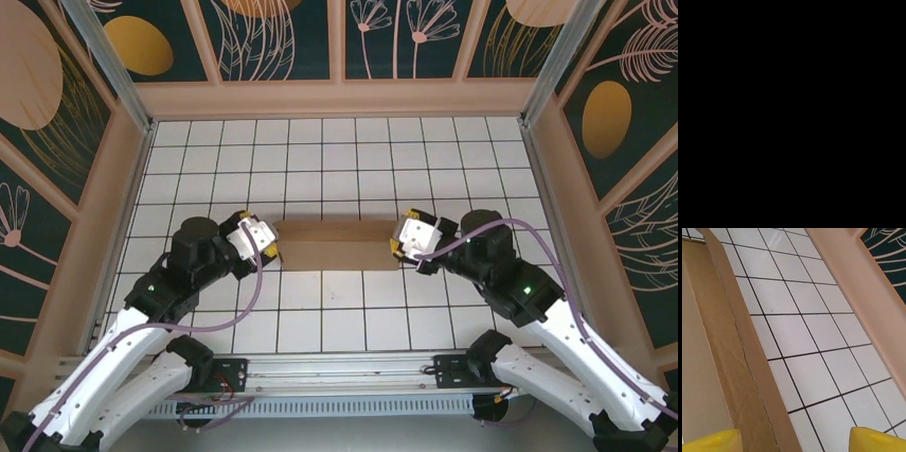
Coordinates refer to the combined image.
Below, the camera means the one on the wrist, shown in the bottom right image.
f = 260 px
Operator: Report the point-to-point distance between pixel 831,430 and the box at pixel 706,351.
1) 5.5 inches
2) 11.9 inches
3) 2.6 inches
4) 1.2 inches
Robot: 2
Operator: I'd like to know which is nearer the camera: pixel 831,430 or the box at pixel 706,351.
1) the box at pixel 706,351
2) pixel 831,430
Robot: 1
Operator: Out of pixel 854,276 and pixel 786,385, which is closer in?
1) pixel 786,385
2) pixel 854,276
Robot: 1
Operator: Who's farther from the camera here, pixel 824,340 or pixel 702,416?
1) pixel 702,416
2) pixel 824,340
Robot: 2
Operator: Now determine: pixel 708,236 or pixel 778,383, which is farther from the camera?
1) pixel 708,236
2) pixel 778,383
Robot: 2
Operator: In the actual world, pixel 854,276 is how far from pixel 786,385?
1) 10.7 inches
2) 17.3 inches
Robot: 2
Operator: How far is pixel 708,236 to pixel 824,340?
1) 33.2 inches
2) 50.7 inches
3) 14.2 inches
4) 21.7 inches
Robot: 3
